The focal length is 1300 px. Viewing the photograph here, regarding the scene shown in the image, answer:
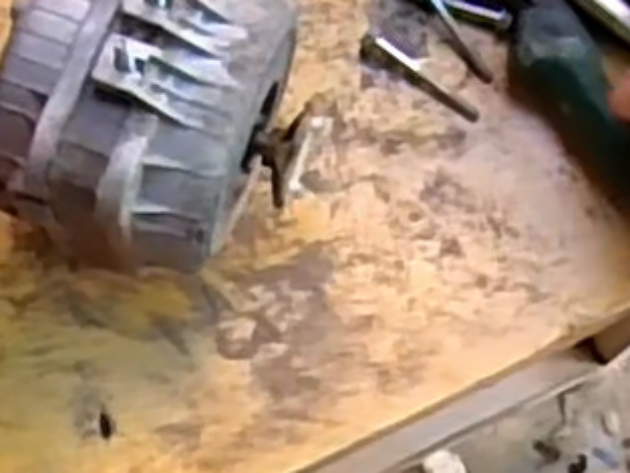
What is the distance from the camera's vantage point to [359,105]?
405mm

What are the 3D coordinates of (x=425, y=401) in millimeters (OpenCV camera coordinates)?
(32, 48, 378)

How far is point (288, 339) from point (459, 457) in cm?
42.9

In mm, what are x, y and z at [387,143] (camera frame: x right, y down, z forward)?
(22, -29, 402)

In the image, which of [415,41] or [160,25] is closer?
[160,25]

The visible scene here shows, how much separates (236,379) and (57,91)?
10.6 centimetres

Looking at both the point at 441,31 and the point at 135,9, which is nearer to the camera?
the point at 135,9

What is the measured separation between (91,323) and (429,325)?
98 millimetres

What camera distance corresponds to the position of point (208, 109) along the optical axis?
317mm

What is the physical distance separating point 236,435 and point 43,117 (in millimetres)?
112

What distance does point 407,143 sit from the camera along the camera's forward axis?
40.2cm

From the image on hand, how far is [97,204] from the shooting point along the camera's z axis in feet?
1.029

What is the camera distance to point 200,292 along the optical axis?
385 millimetres

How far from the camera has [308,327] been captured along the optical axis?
0.385 m

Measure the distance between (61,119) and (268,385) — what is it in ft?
0.352

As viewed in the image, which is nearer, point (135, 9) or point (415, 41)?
point (135, 9)

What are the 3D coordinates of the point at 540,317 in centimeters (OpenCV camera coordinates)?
(6.7, 2.4, 38.5)

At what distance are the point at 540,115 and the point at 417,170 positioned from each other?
4.2cm

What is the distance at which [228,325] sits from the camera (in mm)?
384

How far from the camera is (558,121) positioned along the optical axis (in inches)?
15.59

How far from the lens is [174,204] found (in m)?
0.324
